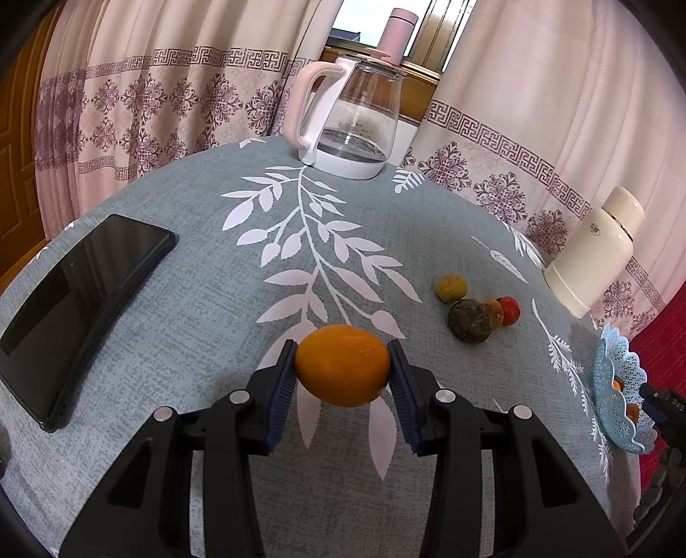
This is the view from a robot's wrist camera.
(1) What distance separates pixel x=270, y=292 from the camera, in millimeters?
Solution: Roughly 171 mm from the viewpoint.
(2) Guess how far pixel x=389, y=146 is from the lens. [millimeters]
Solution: It's 393 mm away.
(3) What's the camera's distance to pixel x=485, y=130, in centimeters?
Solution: The camera is 43.9 cm from pixel x=485, y=130.
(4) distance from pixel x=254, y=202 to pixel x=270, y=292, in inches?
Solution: I'd say 4.5 in.
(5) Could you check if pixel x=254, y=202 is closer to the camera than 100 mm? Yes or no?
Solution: No.
